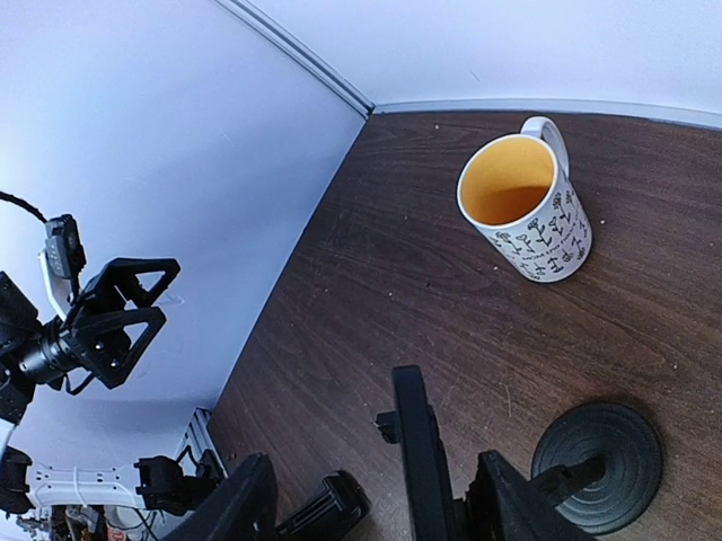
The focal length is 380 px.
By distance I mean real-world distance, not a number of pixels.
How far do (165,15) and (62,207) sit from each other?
1.191 ft

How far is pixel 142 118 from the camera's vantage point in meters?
0.52

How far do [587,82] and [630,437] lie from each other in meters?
0.38

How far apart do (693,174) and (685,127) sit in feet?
0.20

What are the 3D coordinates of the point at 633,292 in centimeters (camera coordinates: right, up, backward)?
(23.2, -2.2, -27.7)

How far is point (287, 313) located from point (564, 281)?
1.447ft

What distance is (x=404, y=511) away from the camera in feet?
1.11

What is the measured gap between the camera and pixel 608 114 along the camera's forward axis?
13.88 inches

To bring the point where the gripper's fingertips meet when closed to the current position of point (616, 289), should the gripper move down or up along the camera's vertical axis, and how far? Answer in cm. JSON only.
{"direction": "up", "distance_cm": 3.6}

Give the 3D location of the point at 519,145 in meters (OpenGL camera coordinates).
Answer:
(0.125, 0.100, -0.287)

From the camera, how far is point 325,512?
0.37 meters

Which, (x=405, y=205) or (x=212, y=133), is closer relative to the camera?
(x=405, y=205)

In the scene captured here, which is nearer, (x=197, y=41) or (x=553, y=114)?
(x=553, y=114)

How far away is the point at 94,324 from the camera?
9.95 inches

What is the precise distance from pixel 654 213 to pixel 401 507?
1.257ft

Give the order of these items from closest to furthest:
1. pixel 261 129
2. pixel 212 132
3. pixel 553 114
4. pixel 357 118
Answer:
pixel 553 114 → pixel 212 132 → pixel 261 129 → pixel 357 118

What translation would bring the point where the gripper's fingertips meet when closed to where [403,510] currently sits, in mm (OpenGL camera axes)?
(36, -196, -248)

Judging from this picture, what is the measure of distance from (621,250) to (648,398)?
13.5 centimetres

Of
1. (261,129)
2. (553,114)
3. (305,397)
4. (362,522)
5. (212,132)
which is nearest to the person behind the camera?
(362,522)

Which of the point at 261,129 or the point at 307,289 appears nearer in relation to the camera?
the point at 307,289

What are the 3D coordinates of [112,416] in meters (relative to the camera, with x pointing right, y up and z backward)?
(-0.511, -0.299, -0.612)

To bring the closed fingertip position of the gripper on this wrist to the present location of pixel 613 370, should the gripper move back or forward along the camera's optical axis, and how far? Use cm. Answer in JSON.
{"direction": "forward", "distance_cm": 17.4}

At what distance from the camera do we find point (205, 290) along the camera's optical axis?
67.5 centimetres

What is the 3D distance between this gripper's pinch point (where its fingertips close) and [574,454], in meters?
0.24

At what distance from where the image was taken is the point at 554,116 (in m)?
0.41

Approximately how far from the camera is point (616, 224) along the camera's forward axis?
0.31 meters

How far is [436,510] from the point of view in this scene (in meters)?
0.07
